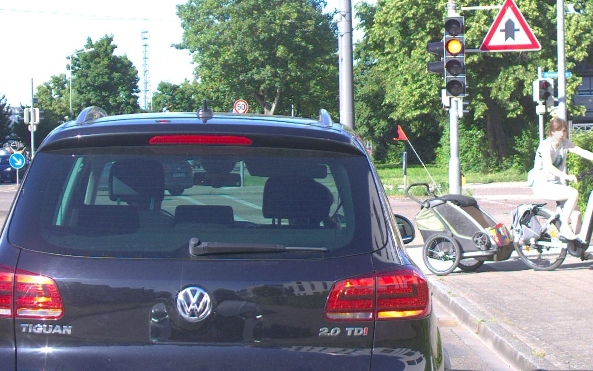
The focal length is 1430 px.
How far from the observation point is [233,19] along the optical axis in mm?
67838

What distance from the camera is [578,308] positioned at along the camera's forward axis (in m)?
12.9

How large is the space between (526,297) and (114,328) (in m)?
9.60

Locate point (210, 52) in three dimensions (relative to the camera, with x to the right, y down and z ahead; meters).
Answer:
(-4.07, -6.25, 68.03)

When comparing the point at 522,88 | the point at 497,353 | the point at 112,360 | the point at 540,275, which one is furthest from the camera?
the point at 522,88

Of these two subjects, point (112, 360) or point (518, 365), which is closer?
point (112, 360)

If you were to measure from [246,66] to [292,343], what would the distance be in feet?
219

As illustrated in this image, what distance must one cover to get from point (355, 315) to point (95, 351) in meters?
0.87

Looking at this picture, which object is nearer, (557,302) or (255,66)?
(557,302)

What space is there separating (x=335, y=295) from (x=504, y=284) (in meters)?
10.7

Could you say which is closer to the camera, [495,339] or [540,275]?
[495,339]

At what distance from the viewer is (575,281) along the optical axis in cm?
1529

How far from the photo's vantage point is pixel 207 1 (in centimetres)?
6795

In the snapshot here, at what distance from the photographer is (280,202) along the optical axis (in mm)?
4817

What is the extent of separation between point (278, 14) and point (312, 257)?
65.2 m

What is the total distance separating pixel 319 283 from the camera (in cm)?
472

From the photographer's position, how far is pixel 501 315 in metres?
12.5

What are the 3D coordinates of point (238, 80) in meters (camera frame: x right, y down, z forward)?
(-3.20, -5.74, 78.87)

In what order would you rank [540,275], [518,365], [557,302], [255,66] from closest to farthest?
[518,365] < [557,302] < [540,275] < [255,66]

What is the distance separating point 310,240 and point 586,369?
199 inches

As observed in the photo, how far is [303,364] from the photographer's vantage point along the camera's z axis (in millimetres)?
4691

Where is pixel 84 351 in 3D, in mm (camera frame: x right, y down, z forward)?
(-703, 547, 4760)

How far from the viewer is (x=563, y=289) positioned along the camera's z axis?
14.5 meters
